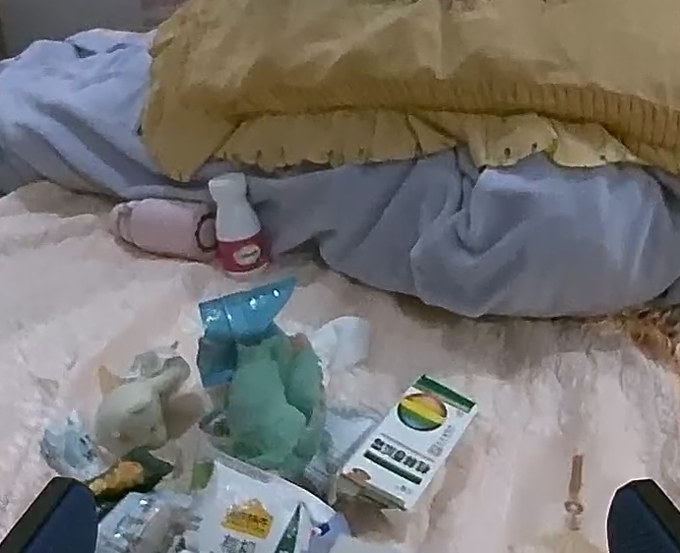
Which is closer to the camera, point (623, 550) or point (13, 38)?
point (623, 550)

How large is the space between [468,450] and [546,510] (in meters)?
0.073

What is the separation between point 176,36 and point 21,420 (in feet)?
1.487

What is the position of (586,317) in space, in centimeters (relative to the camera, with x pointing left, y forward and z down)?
(-20.7, 48.1, 3.3)

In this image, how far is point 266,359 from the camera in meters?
0.420

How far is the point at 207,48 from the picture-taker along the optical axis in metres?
0.617

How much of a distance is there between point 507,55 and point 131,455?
42.3 centimetres

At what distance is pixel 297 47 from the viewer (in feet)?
1.828

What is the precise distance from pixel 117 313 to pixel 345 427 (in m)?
0.305

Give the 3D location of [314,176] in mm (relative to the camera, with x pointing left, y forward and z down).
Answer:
(24, 565, -94)

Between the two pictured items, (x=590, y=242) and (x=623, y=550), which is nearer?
(x=623, y=550)

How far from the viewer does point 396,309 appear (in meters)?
0.551

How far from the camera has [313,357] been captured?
42.9 cm

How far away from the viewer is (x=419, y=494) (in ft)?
1.141

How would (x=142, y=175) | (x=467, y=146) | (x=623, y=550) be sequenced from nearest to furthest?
(x=623, y=550) < (x=467, y=146) < (x=142, y=175)

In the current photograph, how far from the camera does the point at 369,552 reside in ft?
0.989

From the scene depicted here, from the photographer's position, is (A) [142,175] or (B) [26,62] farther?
(B) [26,62]

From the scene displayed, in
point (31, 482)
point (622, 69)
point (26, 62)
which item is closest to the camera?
point (31, 482)

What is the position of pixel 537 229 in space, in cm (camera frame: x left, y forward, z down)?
(-14.6, 43.2, -3.5)

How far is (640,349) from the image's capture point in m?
0.440

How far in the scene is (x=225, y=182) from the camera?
620 mm

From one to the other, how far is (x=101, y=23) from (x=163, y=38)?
4.603ft

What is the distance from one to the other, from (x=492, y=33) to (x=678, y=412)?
0.334 m
